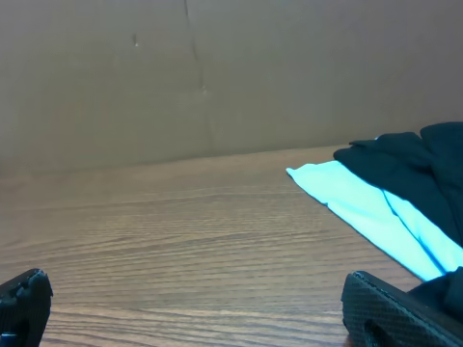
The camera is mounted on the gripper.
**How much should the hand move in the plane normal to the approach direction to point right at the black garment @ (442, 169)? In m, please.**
The sideways and vertical offset from the gripper's axis to the black garment @ (442, 169) is 0.31 m right and 0.09 m down.

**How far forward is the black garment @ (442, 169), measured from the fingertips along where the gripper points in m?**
Looks like 0.29 m.

